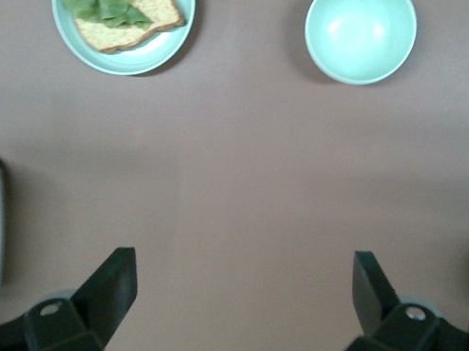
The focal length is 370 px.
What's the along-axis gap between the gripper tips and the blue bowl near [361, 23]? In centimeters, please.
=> Around 34.7 centimeters
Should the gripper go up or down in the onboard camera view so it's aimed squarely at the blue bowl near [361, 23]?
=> Up
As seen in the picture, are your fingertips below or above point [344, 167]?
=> Below
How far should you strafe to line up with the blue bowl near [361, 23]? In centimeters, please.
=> 13.5 centimeters to the right
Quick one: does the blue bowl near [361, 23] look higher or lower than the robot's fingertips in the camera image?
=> Higher
